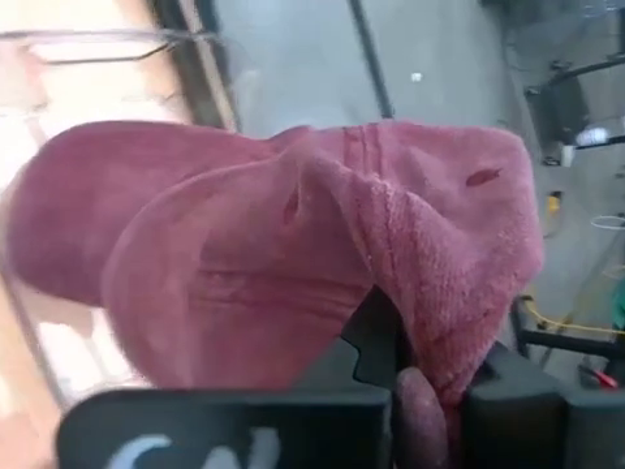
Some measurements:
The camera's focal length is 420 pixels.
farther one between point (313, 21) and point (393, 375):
point (313, 21)
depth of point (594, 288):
3.52 m
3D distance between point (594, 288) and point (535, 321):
1.24 m
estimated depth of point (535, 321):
2.75 m
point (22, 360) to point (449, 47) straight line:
2.24 m
